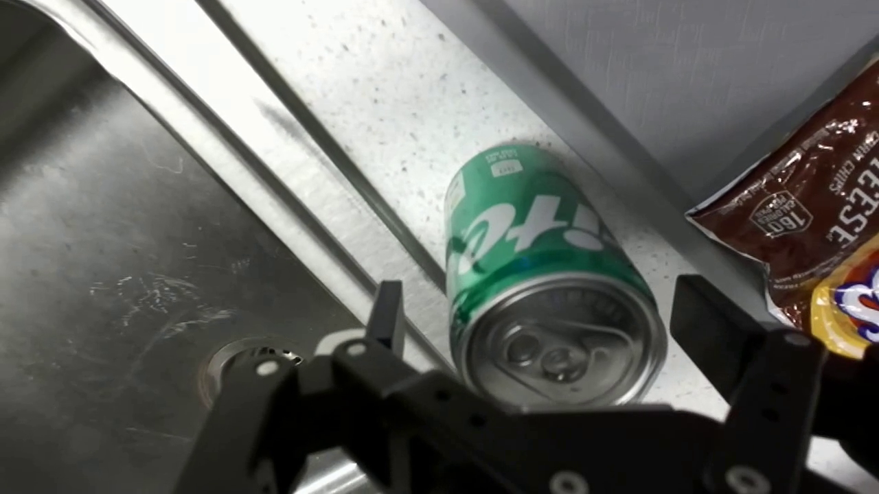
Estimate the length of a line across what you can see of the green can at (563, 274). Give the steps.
Real size ≈ 5.3 cm
Opposite edges: (447, 283), (635, 270)
Size in pixels = sqrt((635 - 447)^2 + (283 - 270)^2) = 188 px
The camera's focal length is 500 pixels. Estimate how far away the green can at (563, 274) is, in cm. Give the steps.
Depth = focal length * real size / size in pixels = 500 * 5.3 / 188 = 14.1 cm
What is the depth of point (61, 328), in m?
0.391
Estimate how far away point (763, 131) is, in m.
0.209
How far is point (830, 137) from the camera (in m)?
0.189
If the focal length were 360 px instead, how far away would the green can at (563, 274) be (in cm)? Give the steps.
Depth = focal length * real size / size in pixels = 360 * 5.3 / 188 = 10.1 cm
